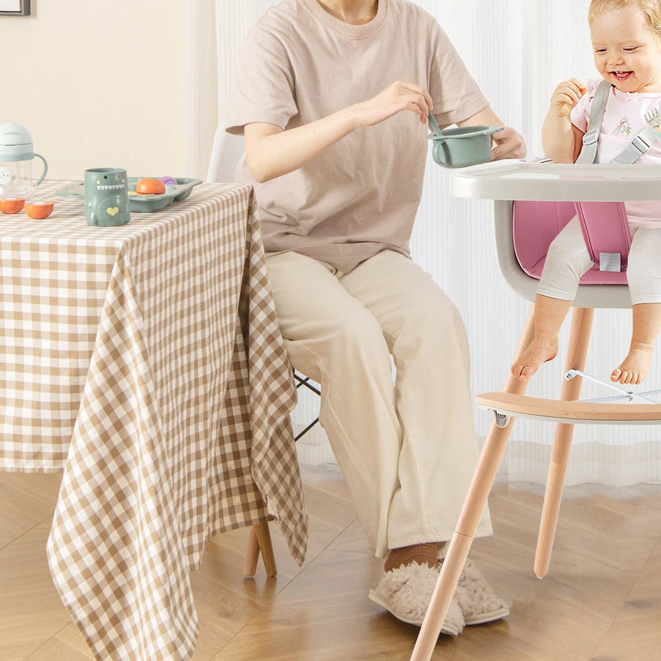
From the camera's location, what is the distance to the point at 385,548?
6.64 ft

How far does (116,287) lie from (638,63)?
839 millimetres

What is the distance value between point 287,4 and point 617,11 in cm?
73

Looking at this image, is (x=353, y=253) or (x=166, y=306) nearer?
(x=166, y=306)

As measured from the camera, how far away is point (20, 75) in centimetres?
311

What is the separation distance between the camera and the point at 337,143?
7.22 ft

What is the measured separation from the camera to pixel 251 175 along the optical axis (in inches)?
83.9

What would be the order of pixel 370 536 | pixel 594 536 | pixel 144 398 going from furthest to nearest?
pixel 594 536 > pixel 370 536 > pixel 144 398

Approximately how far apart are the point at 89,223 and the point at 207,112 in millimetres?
1230

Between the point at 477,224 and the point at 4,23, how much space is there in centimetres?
138

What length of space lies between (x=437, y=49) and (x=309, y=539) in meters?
1.04

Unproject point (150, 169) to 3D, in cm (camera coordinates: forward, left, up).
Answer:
(311, 48, 43)

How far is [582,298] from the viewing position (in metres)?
1.79

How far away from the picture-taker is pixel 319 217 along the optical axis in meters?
2.23

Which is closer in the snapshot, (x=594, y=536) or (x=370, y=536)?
(x=370, y=536)

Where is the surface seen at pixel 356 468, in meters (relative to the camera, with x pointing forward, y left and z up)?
(2.01, -0.04, -0.24)

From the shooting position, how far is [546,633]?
200 centimetres

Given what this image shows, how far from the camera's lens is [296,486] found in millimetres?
2126

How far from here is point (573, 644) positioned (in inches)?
77.2

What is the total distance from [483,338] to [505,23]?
0.75m

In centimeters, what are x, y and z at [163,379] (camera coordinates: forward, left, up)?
(177, 25, -7)

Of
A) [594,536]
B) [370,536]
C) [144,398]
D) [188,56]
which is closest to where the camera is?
[144,398]

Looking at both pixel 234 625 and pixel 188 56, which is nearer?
pixel 234 625
